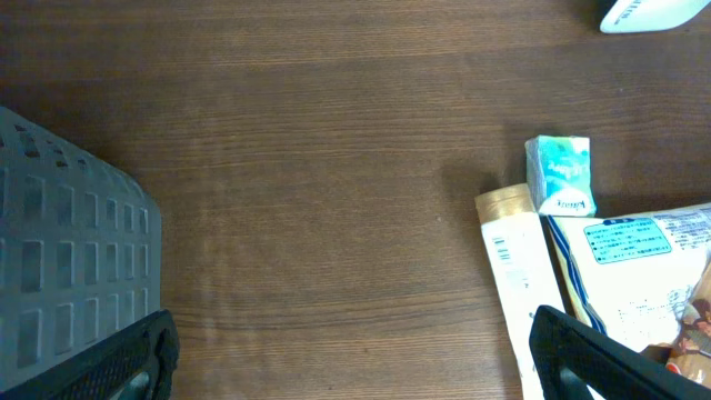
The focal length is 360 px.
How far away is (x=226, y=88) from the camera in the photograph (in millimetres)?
381

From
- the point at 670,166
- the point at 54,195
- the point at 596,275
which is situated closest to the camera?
the point at 54,195

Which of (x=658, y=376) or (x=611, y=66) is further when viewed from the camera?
(x=611, y=66)

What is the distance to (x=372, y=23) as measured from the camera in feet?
1.270

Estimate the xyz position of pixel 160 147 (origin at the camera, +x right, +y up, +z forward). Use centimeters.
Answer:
(-20.5, 5.6, 37.4)

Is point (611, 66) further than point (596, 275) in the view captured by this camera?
Yes

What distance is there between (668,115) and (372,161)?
30.4 cm

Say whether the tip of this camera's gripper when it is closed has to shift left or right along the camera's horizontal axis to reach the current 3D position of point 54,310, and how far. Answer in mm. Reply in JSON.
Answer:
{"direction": "left", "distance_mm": 168}

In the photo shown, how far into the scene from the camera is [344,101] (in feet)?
1.231

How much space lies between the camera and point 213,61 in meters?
0.386

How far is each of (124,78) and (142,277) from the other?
222 millimetres

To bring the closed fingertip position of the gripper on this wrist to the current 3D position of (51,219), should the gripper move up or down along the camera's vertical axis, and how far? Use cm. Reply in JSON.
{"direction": "up", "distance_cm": 2.3}

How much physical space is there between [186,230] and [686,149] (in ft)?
1.662

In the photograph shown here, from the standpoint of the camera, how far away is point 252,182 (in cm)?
36.5

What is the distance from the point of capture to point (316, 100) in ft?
1.234

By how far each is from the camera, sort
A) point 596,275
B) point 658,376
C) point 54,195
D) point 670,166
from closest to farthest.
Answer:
point 658,376
point 54,195
point 596,275
point 670,166

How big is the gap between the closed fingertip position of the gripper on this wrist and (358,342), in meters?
0.264

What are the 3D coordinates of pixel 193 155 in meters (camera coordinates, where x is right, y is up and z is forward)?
(-0.169, 0.047, 0.371)

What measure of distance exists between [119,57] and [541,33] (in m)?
0.456

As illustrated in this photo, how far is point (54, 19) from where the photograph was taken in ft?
1.310

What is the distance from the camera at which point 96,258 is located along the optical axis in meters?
0.242

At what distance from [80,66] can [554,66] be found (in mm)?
509

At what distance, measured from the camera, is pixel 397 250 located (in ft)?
1.151

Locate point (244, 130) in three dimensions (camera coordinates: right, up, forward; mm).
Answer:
(-116, 73, 373)

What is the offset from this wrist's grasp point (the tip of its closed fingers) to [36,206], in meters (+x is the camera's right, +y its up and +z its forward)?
(-0.171, 0.031, 0.096)

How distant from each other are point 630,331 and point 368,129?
0.288 metres

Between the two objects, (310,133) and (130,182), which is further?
(310,133)
